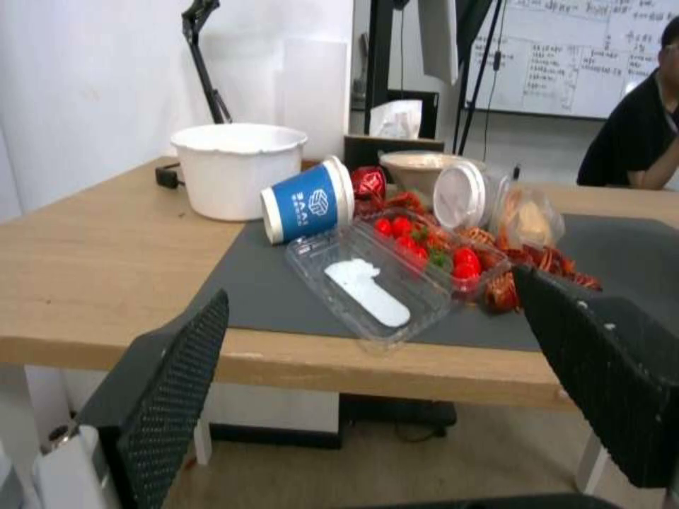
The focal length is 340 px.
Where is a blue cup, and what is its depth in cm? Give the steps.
Location: (305, 206)
Opposite edges: (262, 214), (351, 186)
Size in the image = sqrt((351 - 262)**2 + (214 - 186)**2) = 93 px
Physical size ~ 12.2 cm
Distance = focal length * physical size / size in the image = 340 * 12.2 / 93 = 44.6 cm
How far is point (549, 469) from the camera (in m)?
1.141
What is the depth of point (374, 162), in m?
0.751
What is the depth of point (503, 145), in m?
2.833
